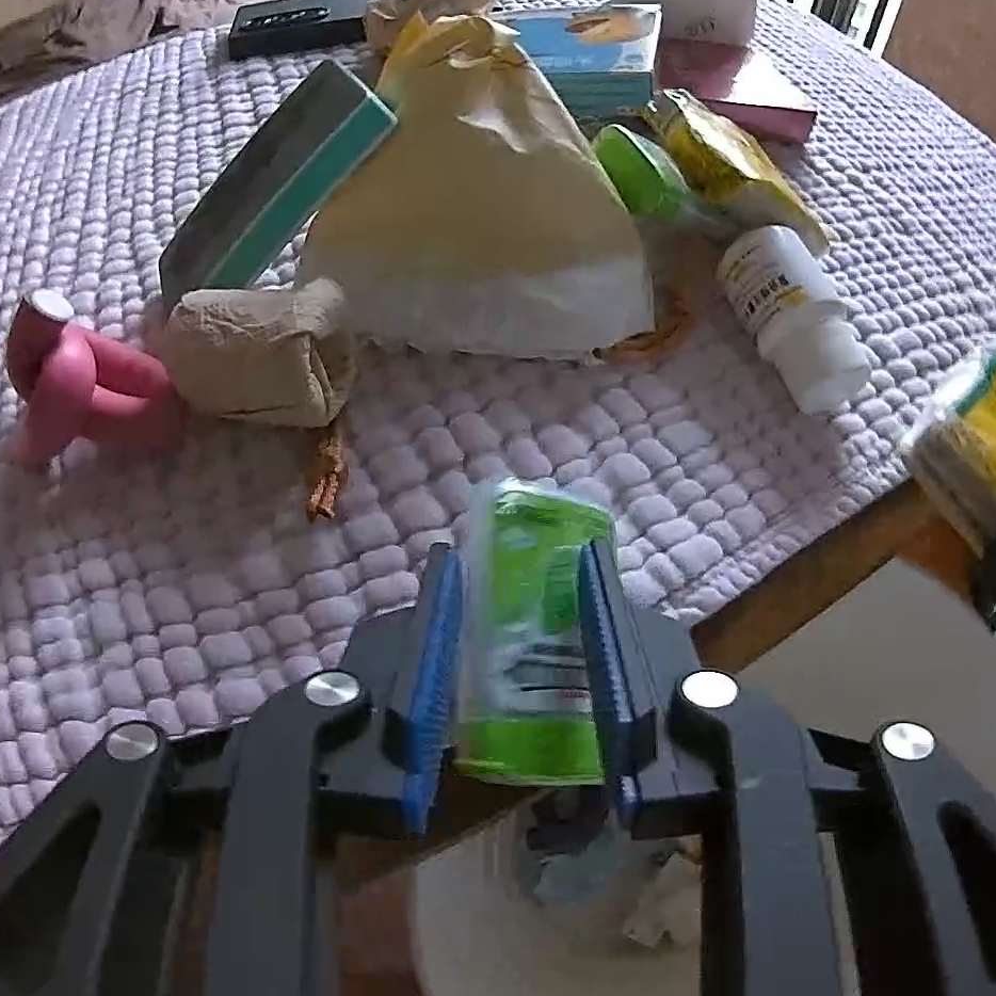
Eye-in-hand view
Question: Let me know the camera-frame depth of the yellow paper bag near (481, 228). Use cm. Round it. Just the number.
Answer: 16

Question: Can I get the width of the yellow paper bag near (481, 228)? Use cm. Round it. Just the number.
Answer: 8

